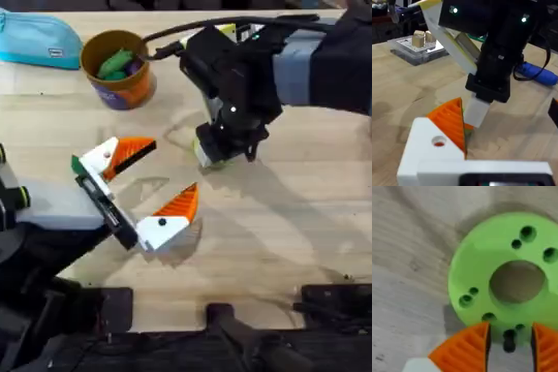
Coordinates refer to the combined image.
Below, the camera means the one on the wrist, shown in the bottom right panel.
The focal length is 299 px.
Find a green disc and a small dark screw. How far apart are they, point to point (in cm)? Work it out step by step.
Green disc: pixel (518, 281), depth: about 20.7 cm
Small dark screw: pixel (509, 339), depth: about 21.2 cm
Offset across the image: about 4.1 cm
Depth offset = 21.2 - 20.7 = 0.5 cm
Total distance = sqrt(offset across the image^2 + depth offset^2) = sqrt(4.1^2 + 0.5^2) = 4.1 cm
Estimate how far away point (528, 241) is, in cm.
19.6
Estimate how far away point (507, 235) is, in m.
0.193
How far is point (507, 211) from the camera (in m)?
0.186
